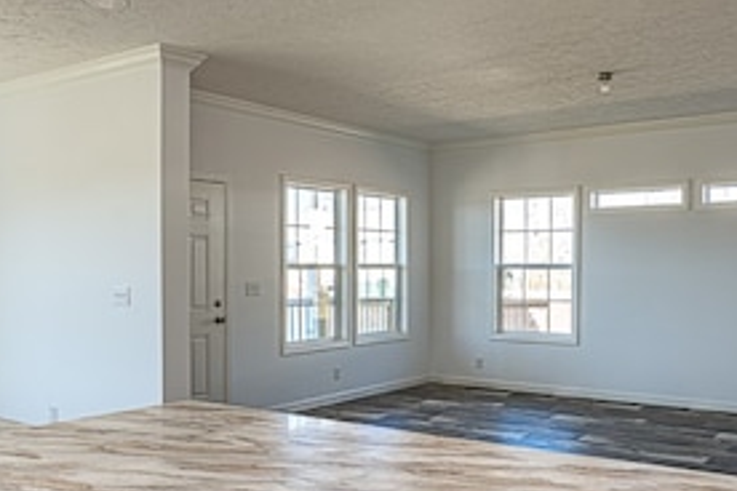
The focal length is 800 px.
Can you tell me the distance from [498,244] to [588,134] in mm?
1386

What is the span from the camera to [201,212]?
6116 millimetres

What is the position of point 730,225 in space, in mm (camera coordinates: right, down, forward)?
(3077, -156, 6903)

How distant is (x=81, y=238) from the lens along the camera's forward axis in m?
5.19

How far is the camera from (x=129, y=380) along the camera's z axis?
4878mm

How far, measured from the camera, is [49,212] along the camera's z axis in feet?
17.7

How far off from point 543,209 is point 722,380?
89.6 inches

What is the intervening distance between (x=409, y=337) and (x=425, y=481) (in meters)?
6.82

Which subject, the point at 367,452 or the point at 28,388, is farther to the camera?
the point at 28,388

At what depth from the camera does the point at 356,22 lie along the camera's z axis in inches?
169

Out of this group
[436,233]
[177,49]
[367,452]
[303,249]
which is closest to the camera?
[367,452]

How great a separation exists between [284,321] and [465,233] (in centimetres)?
246

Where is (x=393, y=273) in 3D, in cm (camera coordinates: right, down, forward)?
(25, 30, 816)

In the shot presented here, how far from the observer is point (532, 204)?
26.3 feet

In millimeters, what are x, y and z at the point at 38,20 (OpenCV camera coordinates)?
(-1699, -1152, 4182)

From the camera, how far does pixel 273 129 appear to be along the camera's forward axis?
6699 millimetres

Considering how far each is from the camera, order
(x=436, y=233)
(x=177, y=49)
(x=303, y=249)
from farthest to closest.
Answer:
(x=436, y=233) → (x=303, y=249) → (x=177, y=49)

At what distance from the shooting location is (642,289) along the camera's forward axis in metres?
7.28

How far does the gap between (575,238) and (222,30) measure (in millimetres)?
4437

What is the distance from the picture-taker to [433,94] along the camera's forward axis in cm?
612

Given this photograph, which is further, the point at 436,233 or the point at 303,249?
the point at 436,233

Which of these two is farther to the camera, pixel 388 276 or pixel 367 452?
pixel 388 276

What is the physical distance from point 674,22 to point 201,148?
339cm
